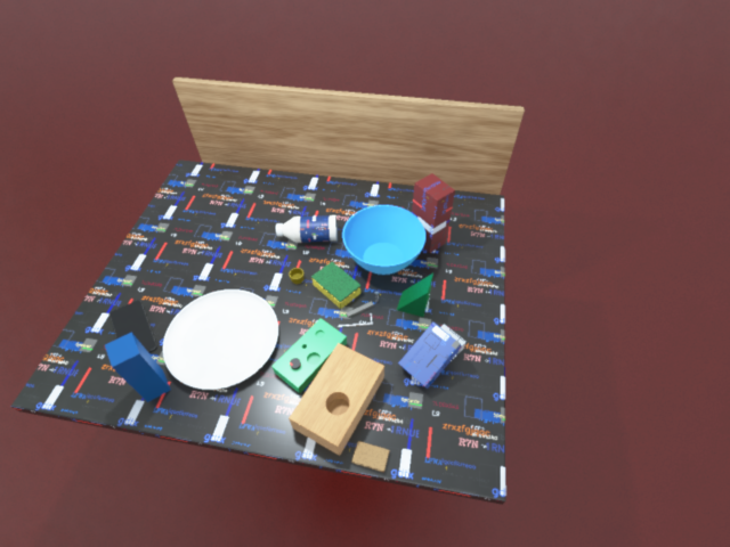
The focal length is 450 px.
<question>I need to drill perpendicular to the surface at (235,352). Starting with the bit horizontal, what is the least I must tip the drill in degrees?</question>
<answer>90</answer>
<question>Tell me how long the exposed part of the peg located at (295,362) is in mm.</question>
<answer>9</answer>
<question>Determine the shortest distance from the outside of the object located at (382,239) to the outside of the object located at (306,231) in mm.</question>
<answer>38</answer>
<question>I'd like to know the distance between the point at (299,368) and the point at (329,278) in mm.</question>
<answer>221</answer>
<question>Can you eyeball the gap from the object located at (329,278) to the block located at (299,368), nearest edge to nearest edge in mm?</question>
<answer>56</answer>
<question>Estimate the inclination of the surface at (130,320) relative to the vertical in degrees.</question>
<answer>90</answer>
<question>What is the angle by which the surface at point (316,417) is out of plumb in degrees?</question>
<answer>90</answer>
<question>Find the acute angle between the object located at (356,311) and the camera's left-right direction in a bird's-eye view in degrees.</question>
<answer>29</answer>
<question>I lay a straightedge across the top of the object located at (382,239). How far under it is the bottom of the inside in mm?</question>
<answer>83</answer>
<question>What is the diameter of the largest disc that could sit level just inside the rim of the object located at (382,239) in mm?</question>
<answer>180</answer>
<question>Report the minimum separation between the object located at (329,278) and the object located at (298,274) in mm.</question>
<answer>24</answer>
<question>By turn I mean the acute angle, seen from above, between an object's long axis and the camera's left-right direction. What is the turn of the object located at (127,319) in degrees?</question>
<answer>59</answer>
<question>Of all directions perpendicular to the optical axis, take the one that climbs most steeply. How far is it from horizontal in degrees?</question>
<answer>38</answer>
